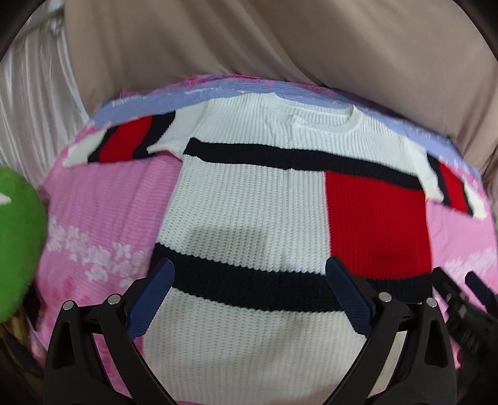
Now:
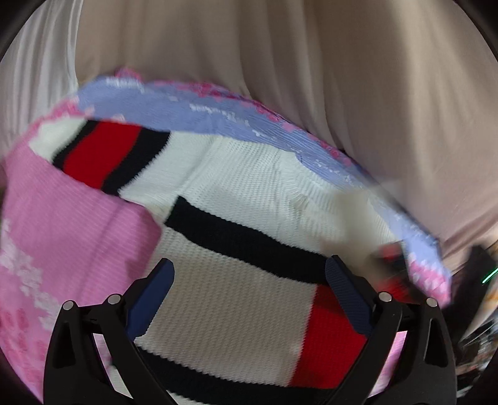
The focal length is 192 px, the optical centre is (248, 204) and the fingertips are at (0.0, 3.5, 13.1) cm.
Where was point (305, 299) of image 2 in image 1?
[314, 183]
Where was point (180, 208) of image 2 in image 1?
[194, 144]
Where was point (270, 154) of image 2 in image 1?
[254, 98]
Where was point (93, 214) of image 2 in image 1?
[130, 174]
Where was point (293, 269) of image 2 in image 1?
[296, 163]
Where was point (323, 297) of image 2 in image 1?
[332, 180]
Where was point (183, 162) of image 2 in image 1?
[190, 121]
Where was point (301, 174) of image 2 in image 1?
[285, 105]
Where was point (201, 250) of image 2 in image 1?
[215, 165]
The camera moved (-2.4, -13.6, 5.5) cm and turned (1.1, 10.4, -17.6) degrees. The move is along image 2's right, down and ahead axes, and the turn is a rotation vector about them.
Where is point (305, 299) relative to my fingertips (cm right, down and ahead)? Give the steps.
Same point in image 1: (314, 183)
Lens distortion: too large to triangulate
Depth ≈ 24.0 cm
Right of the camera ≈ 8.1 cm
Down from the camera ≈ 13.5 cm
From the fingertips = (right, down, depth) - fingertips = (8.1, 13.5, 24.0) - (0.0, 3.5, 13.1) = (8.1, 10.0, 10.9) cm
If I closed now, would that point be between the fingertips? no
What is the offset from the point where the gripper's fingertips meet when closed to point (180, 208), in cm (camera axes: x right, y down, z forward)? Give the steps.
Same point in image 1: (194, 144)
Lens distortion: too large to triangulate
Depth ≈ 24.6 cm
Right of the camera ≈ -9.1 cm
Down from the camera ≈ 0.6 cm
From the fingertips = (right, down, depth) - fingertips = (-9.1, 0.6, 24.6) - (0.0, 3.5, 13.1) = (-9.1, -2.9, 11.5) cm
If I closed now, would that point be between the fingertips? no
